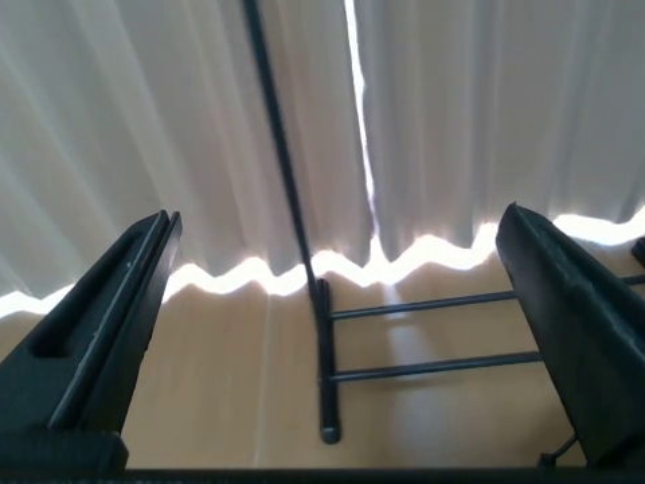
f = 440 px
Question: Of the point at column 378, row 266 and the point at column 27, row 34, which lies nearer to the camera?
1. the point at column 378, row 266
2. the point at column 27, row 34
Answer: 2. the point at column 27, row 34

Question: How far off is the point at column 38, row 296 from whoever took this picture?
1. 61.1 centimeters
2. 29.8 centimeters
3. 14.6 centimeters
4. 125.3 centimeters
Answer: 4. 125.3 centimeters

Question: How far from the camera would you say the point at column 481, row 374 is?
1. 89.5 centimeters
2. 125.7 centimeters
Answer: 1. 89.5 centimeters

